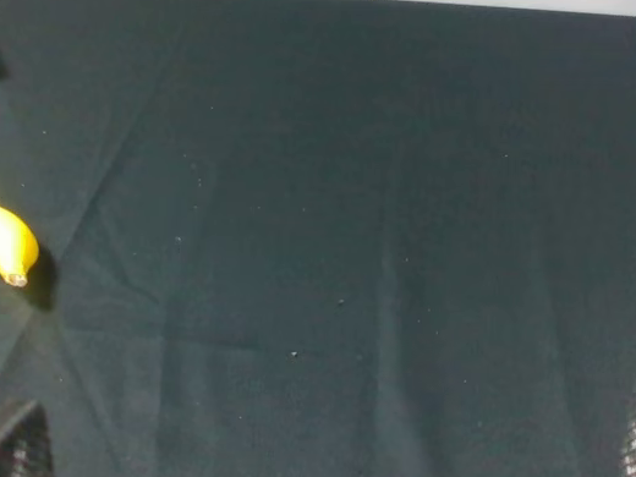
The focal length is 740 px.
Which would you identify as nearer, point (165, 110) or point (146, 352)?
point (146, 352)

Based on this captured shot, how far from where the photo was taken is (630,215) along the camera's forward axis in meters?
0.488

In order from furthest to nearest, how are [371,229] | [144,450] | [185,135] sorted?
[185,135]
[371,229]
[144,450]

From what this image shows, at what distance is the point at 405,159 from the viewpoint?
0.529 meters

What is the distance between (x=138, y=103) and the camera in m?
0.579

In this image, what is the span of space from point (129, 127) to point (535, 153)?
29.7 centimetres

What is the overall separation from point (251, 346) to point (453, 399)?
0.117 m

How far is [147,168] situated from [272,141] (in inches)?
3.62

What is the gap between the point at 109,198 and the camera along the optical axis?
511mm

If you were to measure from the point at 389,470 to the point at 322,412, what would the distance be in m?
0.046

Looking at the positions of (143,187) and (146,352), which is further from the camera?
(143,187)

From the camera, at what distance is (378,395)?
16.06 inches

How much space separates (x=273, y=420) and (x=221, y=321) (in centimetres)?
7.2

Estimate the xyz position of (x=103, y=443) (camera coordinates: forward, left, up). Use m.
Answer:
(0.393, 0.113, -0.108)

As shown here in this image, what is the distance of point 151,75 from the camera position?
602 millimetres

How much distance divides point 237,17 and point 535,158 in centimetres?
29.0

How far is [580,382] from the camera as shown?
1.347 ft

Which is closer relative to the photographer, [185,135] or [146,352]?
[146,352]

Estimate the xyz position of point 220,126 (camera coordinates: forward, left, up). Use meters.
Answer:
(0.558, 0.073, 0.084)

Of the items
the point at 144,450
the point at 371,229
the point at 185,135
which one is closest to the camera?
the point at 144,450

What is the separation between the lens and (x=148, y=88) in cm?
59.0

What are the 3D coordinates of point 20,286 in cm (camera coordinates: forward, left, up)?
(46.2, 18.4, -3.0)

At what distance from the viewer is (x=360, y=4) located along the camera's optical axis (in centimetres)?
66.1
